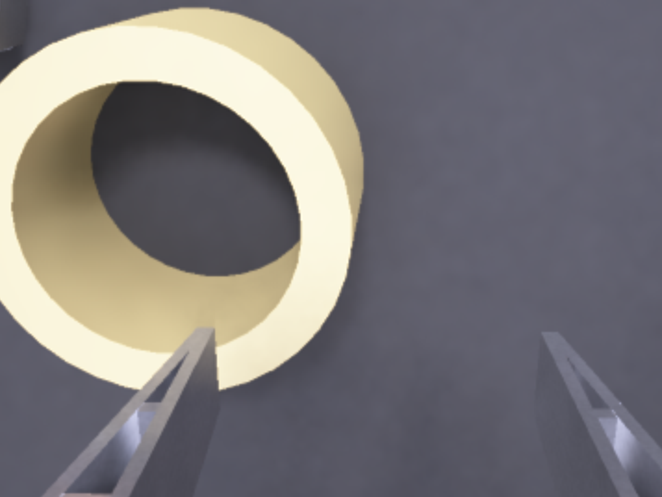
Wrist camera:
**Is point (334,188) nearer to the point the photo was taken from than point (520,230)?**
Yes

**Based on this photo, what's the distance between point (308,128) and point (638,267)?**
The segment joining point (308,128) and point (638,267) has a length of 125 millimeters.

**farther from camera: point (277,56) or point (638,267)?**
Checking point (277,56) against point (638,267), the farther from the camera turns out to be point (638,267).

